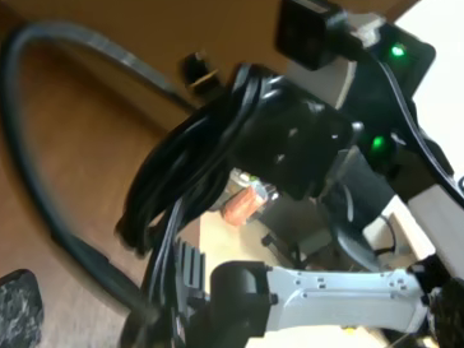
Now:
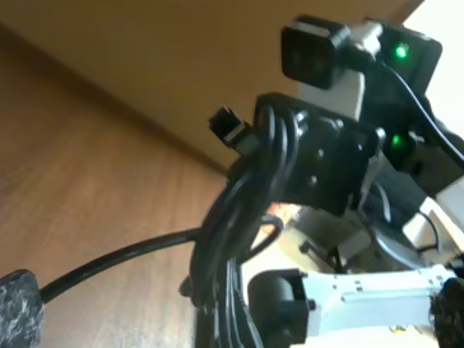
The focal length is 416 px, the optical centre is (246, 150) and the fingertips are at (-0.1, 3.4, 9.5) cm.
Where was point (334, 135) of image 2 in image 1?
[310, 119]
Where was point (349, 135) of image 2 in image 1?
[326, 123]
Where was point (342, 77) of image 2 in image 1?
[331, 62]
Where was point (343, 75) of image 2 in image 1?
[333, 61]
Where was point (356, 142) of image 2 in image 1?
[331, 131]
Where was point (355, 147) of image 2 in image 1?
[329, 135]
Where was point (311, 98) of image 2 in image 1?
[296, 78]
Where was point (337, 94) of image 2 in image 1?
[323, 79]
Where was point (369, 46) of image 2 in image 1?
[363, 35]
